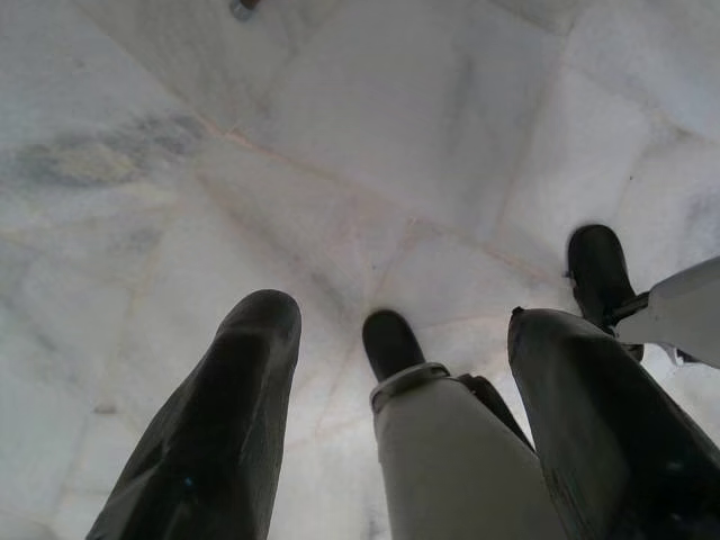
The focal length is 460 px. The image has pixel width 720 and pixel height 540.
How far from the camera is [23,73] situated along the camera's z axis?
2.029ft

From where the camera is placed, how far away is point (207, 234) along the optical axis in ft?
2.057

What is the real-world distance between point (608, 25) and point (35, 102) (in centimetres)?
78.6

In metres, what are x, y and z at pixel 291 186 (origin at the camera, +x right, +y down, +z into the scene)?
(-0.097, -0.113, 0.619)

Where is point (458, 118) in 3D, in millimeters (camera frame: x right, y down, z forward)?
(129, -203, 610)

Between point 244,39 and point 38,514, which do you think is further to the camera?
point 38,514

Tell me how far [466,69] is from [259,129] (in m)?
0.291

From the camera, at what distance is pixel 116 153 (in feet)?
2.039

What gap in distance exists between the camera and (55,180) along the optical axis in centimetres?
62.8

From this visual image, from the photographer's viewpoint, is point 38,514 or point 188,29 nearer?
point 188,29

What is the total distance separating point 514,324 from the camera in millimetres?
103

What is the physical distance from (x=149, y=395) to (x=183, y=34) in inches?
19.91

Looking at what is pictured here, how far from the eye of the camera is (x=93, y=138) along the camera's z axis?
621 mm

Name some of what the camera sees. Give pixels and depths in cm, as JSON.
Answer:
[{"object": "tiled floor", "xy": [339, 147], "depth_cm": 61.3}]

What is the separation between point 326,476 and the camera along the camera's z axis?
65.2 centimetres

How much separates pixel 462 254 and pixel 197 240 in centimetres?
36.8

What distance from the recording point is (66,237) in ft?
2.079
